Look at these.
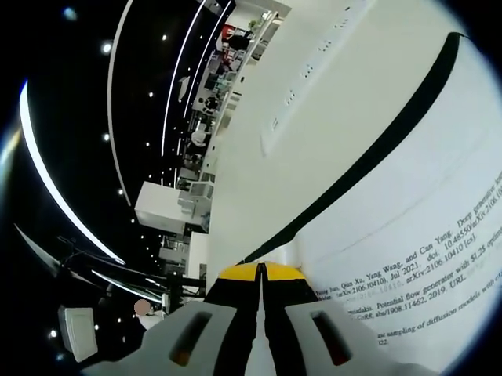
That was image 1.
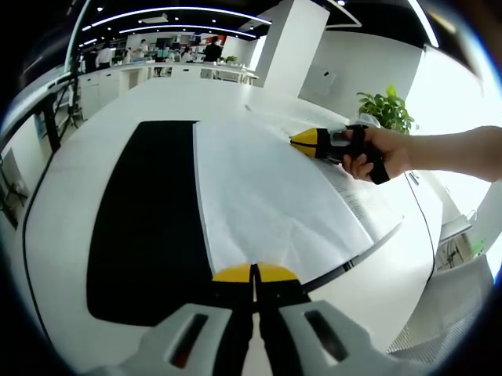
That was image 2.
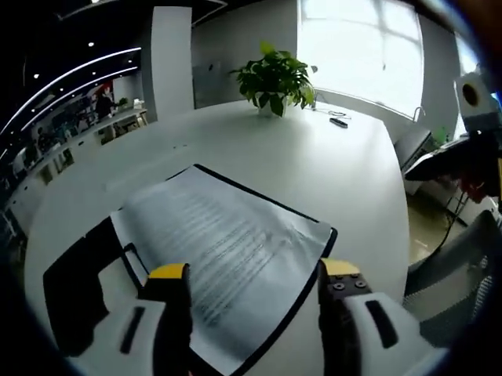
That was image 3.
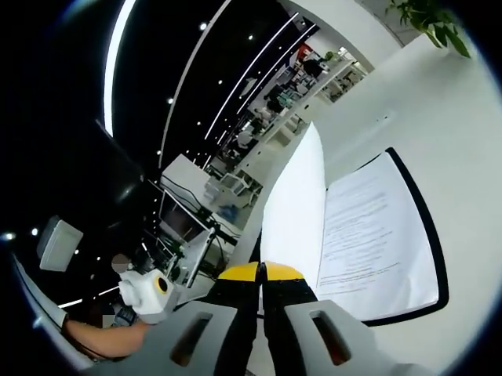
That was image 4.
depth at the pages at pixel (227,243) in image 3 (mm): 190
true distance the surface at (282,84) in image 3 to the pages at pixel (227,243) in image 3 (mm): 583
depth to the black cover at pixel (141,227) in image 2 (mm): 119
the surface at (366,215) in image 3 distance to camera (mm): 232
